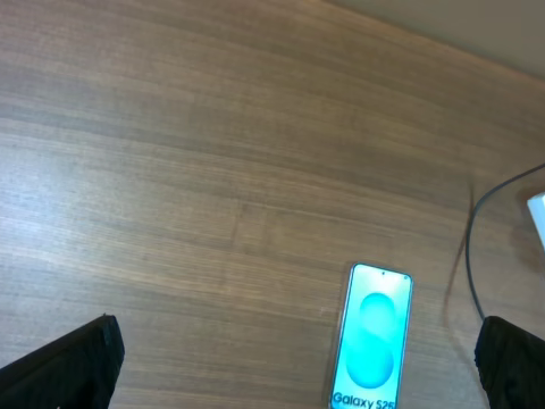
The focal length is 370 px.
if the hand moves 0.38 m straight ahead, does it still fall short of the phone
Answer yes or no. no
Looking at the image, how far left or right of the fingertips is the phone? right: 0.074 m
